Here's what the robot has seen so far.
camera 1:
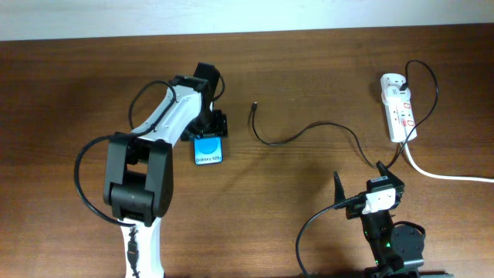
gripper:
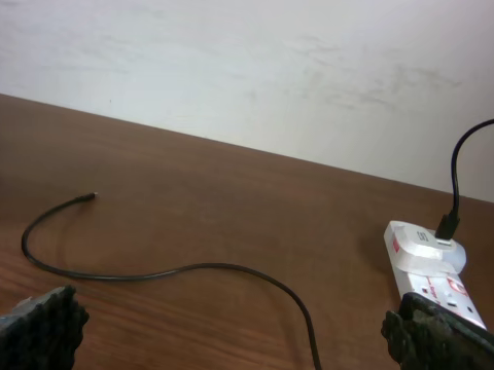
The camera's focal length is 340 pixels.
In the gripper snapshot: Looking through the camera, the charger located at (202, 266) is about 34.3 cm away.
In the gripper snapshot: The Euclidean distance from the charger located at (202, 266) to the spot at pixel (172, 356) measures 10.0 cm.
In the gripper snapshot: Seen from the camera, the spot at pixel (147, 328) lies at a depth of 27.2 cm.
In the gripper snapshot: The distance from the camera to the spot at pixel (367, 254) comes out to 41.3 cm.
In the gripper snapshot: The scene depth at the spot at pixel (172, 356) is 25.6 cm.
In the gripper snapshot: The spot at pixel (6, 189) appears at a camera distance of 39.8 cm.
